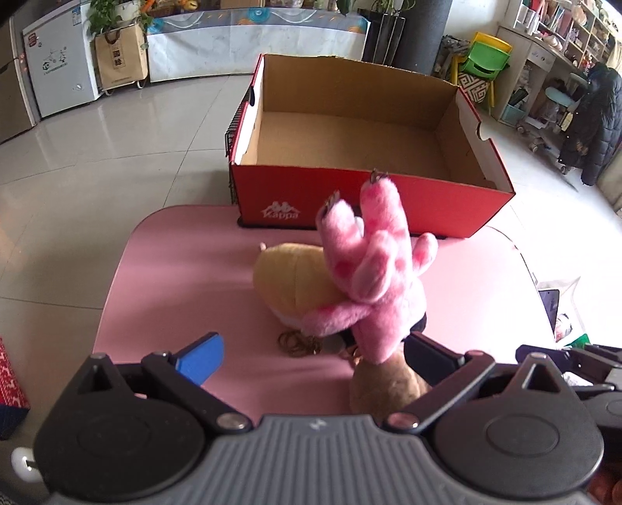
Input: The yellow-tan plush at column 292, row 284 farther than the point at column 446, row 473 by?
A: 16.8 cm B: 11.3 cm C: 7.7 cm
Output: A
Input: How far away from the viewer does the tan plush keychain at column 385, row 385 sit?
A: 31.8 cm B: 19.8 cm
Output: B
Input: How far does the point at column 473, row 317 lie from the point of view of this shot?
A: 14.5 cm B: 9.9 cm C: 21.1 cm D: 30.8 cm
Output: D
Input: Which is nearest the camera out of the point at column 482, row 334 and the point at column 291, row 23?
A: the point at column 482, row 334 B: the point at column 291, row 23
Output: A
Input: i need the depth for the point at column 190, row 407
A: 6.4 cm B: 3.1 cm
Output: A
